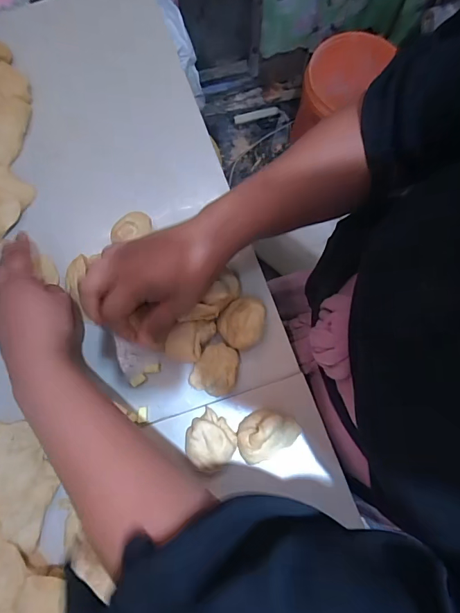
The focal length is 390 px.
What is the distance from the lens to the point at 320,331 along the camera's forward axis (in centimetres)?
35.4

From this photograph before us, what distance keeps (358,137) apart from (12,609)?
0.505 meters

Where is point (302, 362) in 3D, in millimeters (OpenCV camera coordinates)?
(77, 63, 433)

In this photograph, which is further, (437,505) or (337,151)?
(337,151)

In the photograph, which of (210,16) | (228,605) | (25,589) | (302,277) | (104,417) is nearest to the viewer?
(228,605)

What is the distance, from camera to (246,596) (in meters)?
0.182

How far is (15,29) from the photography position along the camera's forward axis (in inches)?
19.64

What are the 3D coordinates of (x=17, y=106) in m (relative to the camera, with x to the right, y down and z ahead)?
(-0.263, -0.244, 0.464)

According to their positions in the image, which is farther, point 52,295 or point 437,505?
point 52,295

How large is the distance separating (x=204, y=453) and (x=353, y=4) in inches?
55.84

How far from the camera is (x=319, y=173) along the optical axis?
0.346 m

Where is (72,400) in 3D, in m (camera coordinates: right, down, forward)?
(-0.121, 0.072, 0.283)

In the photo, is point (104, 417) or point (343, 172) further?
point (343, 172)

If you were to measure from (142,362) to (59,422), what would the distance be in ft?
0.437

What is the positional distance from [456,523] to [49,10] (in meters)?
0.680

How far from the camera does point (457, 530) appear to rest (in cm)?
18.1

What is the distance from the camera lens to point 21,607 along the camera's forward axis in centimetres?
31.5

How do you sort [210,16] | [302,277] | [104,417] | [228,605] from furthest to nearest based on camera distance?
[210,16]
[302,277]
[104,417]
[228,605]

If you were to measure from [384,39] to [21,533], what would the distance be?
155.1 cm

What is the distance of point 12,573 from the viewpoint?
326 mm

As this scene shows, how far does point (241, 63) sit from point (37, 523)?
151.5 centimetres

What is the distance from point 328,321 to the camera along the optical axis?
0.354m

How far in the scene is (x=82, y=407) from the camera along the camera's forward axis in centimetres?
28.2
